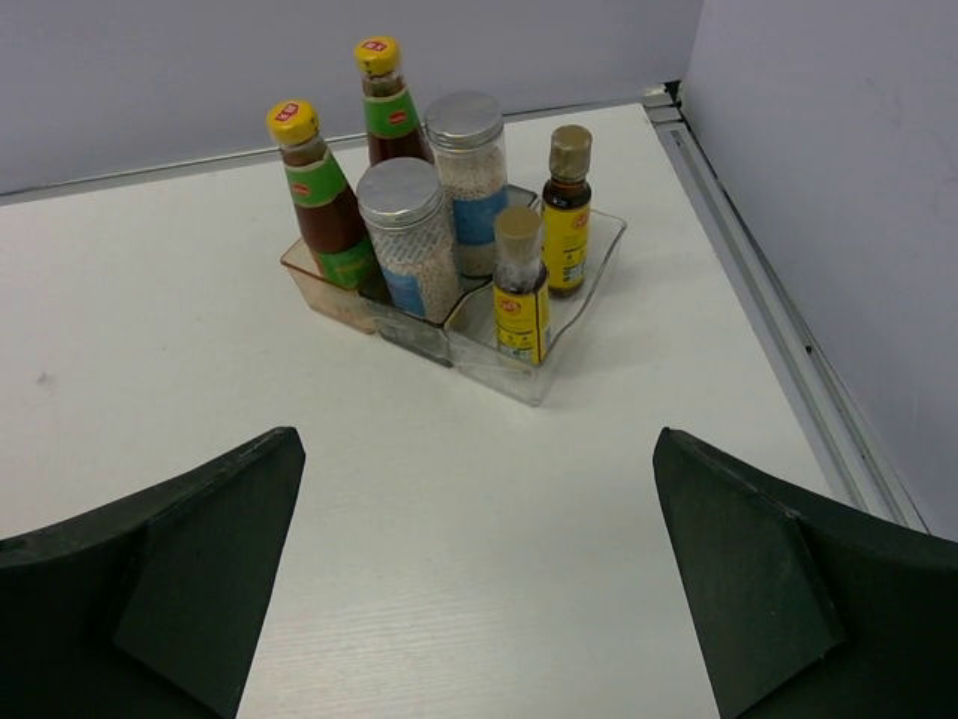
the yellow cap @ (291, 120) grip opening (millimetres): 31
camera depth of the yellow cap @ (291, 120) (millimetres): 373
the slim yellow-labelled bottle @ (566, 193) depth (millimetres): 420
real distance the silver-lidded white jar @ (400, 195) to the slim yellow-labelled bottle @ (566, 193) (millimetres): 120
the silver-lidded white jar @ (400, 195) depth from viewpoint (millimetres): 384
